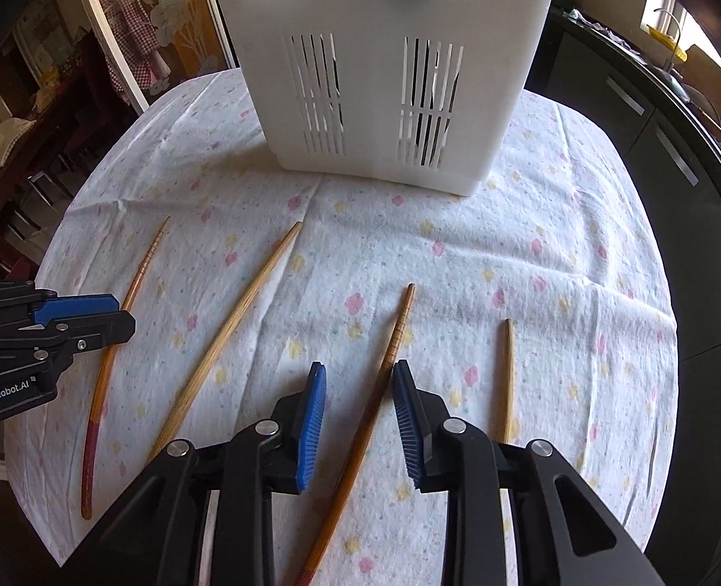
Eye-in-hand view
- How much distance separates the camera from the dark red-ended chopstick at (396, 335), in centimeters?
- 13.1 cm.
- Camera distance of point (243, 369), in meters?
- 0.129 m.
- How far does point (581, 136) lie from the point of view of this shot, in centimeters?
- 20.5 cm.
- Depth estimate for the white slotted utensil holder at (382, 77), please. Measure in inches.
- 4.1 in.
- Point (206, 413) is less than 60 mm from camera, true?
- No.
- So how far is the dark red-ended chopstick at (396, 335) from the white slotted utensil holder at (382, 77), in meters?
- 0.117 m.
